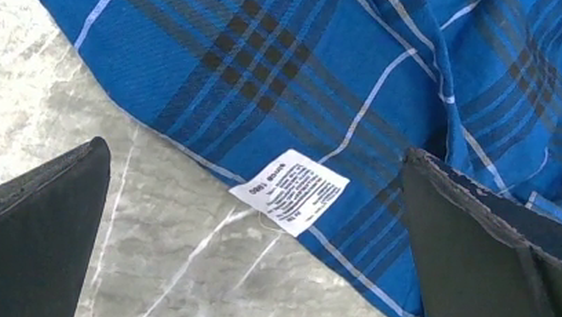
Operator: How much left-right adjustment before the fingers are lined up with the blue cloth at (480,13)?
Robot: Right: 0.107 m.
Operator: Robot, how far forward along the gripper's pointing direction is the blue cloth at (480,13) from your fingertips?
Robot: Roughly 0.123 m.
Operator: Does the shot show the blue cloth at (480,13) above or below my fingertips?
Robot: Above.
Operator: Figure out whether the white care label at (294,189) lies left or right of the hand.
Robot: Right.
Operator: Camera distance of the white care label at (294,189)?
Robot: Roughly 0.270 m.
